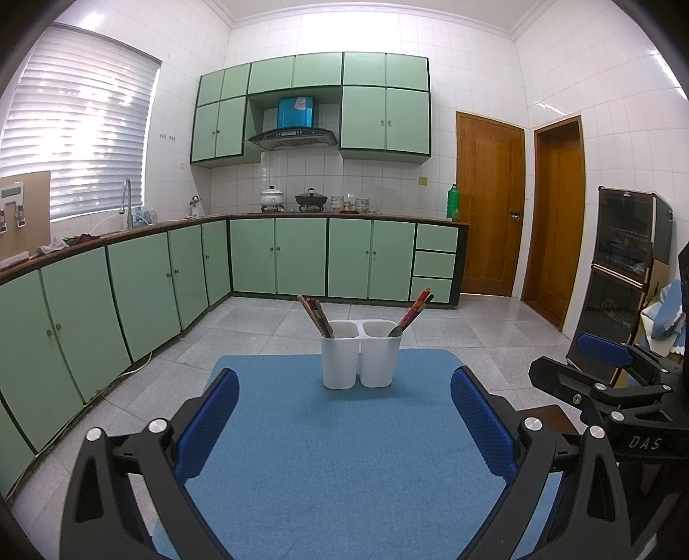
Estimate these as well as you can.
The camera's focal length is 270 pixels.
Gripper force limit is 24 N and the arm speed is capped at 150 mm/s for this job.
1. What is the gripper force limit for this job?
The gripper force limit is 24 N.
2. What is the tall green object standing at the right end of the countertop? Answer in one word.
Bottle
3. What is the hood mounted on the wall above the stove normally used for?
It is normally used to draw away smoke, steam and cooking smells.
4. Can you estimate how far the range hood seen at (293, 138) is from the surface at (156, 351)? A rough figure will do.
The distance is about 202 centimeters.
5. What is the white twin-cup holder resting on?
The white twin-cup holder is resting on the blue-covered table.
